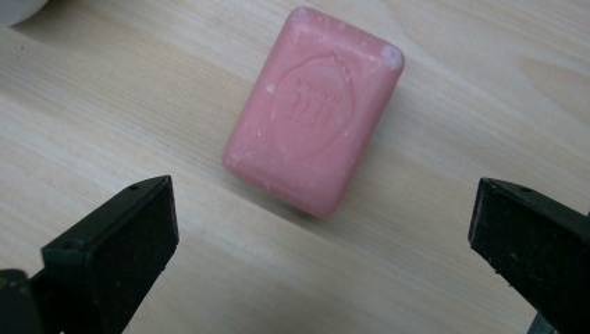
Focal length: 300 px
The pink soap bar located at x=326, y=81 has a width of 4.9 centimeters.
At full length, the pink soap bar located at x=326, y=81 measures close to 7.3 centimeters.
